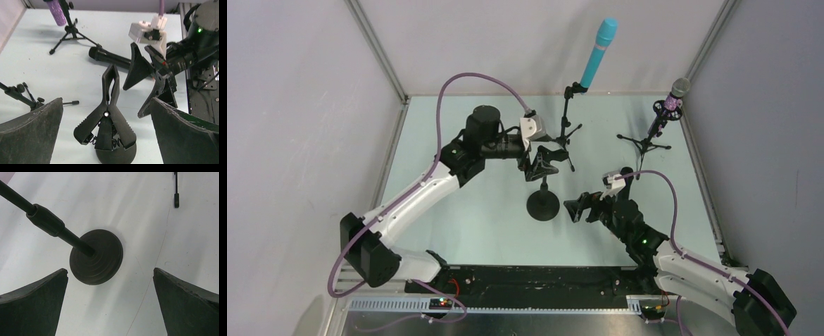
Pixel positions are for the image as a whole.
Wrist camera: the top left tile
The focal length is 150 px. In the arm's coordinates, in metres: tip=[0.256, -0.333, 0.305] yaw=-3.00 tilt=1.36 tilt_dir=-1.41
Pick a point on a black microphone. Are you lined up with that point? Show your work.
Black microphone: pixel (112, 59)
Where the gripper would land if it went straight down: (106, 100)
Error right in the image ≈ -0.009 m, after correcting for the viewing angle (in raw pixels, the point is right of the landing spot)
Error up in the image ≈ 0.248 m
Image right, in the arm's axes = (cos(yaw), sin(yaw)) = (cos(-3.00), sin(-3.00)) = (-0.990, -0.141)
Image up, in the arm's axes = (-sin(yaw), cos(yaw)) = (0.141, -0.990)
Move = error right × image right + error up × image up = -0.009 × (-0.990, -0.141) + 0.248 × (0.141, -0.990) = (0.044, -0.244) m
Target = tip + move = (0.256, -0.333) + (0.044, -0.244) = (0.300, -0.577) m
Length of the move = √(0.044² + (-0.244)²) = 0.248 m
Lined up (within 0.02 m)? 0.248 ≥ 0.02, so no
